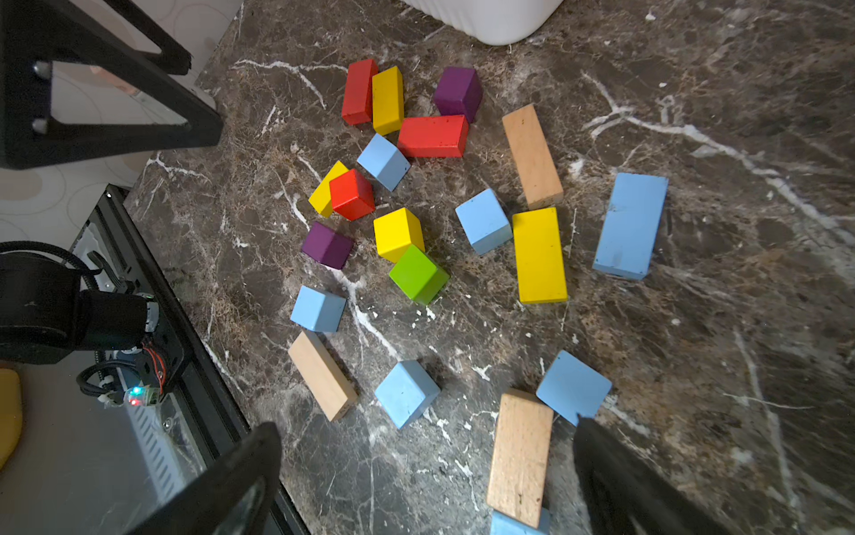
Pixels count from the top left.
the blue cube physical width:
3.8 cm.
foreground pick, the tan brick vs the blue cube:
The tan brick.
